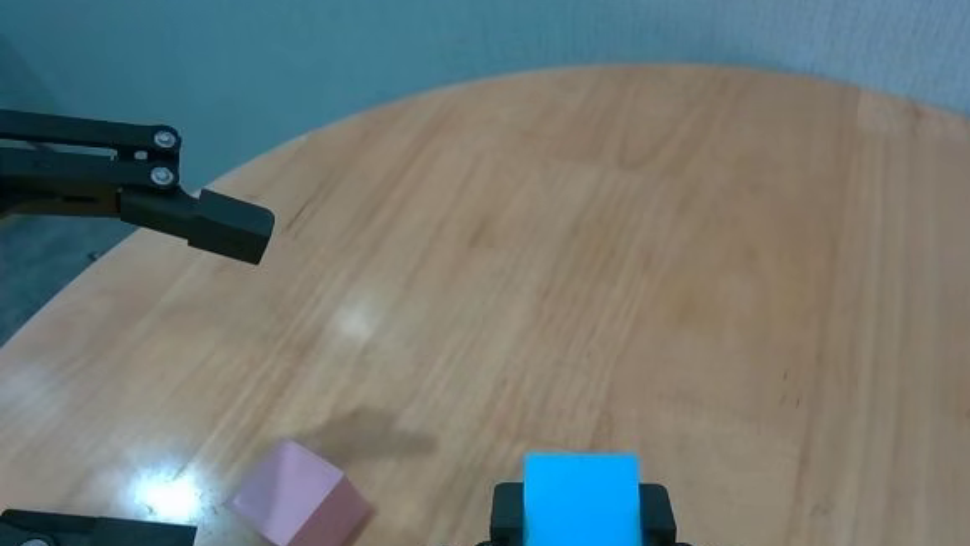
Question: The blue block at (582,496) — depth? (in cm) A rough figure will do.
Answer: 15

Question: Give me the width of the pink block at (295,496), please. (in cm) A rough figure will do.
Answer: 4

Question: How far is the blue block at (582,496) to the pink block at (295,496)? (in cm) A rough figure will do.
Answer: 11

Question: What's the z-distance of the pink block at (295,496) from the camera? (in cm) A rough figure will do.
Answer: 22

